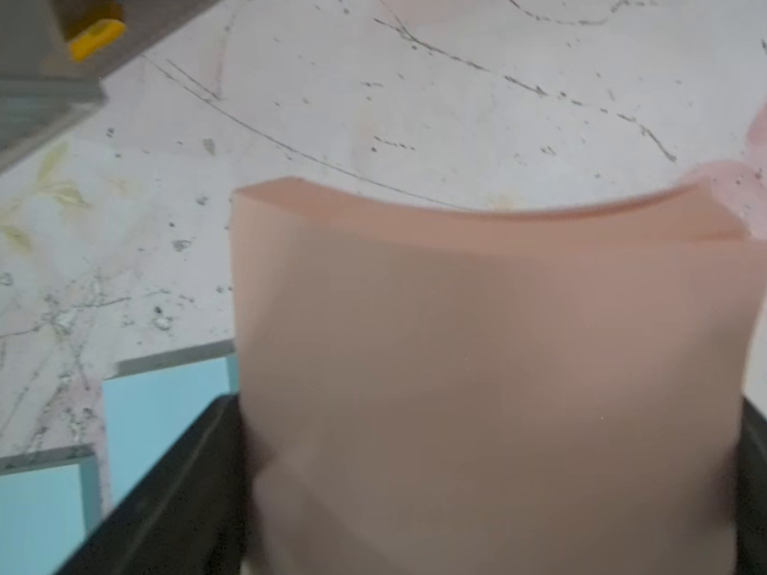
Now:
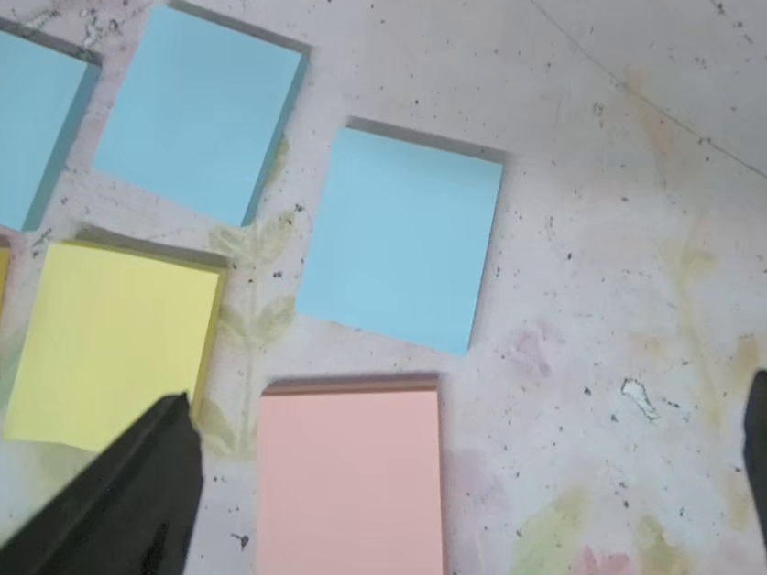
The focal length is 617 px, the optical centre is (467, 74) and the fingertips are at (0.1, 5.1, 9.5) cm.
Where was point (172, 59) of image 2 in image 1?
[134, 421]
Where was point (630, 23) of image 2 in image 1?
[471, 154]
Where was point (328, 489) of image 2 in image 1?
out of view
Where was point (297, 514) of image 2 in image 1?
out of view
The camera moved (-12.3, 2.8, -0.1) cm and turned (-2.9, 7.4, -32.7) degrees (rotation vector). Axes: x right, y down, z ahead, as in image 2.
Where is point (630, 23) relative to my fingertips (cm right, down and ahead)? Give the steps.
Match in image 1: (471, 154)
Lens distortion: small
With the camera's turn undone = (471, 154) rotated by (2.9, -7.4, 32.7) degrees = (360, 92)
Shift in x = 360 - 630 = -270 px
Pixels from centre = 360 - 467 = -107 px
Depth = (focal length * move right - pixels from centre * move ahead) / shift = (617 * (-12.3) - (-107) * (-0.1)) / (-270) = (-7589.1 - 10.7) / (-270) = -7599.8 / (-270) = 28.1 cm
Right of the camera = (x - centre x) * depth / focal length = (630 - 467) * 28.1 / 617 = 7.4 cm
Down from the camera = (y - centre y) * depth / focal length = (23 - 74) * 28.1 / 617 = -2.3 cm
Offset = (right, down, depth) - fingertips = (7.4, -2.3, 28.1) - (0.1, 5.1, 9.5) = (7.3, -7.4, 18.6) cm
Between the fingers? no
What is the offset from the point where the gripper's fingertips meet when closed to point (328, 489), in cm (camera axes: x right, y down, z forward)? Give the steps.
Match in image 1: out of view, so can't triangulate
Estimated depth: about 25.3 cm
Right of the camera: about -5.7 cm
Down from the camera: about 15.9 cm
Offset = (right, down, depth) - fingertips = (-5.7, 15.9, 25.3) - (0.1, 5.1, 9.5) = (-5.8, 10.8, 15.8) cm
Between the fingers? no
